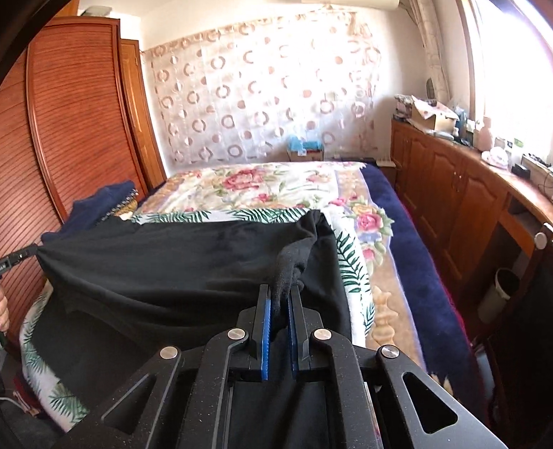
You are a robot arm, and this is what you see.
floral bedspread visible? Answer yes or no. -> Yes.
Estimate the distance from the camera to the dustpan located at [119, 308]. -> I can't find the dustpan in this picture.
How far is pixel [275, 118] from where the picture was taken? -> 1.863 m.
Camera-to-pixel [391, 121] range? -> 1.703 m.
What is the distance between the camera and the leaf-print sheet located at [351, 256]? -> 0.298 m.
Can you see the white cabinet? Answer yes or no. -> No.
